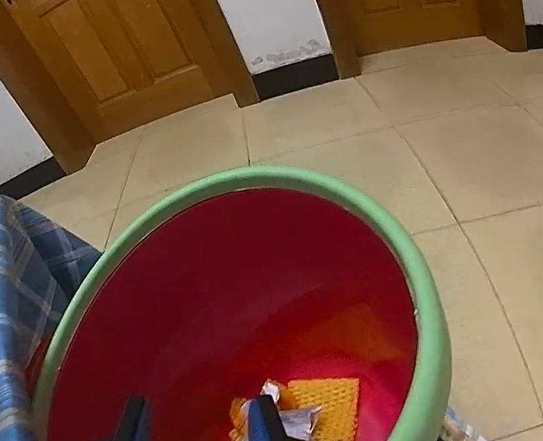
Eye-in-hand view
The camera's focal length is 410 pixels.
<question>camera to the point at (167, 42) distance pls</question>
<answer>1713 mm</answer>
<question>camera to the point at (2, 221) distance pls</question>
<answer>340 mm</answer>
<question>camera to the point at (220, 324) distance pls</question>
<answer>347 mm</answer>
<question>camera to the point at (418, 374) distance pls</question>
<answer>138 mm</answer>
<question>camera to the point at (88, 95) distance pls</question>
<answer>1819 mm</answer>
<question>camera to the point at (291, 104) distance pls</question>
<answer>1612 mm</answer>
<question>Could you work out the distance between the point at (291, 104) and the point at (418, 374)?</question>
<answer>1565 mm</answer>
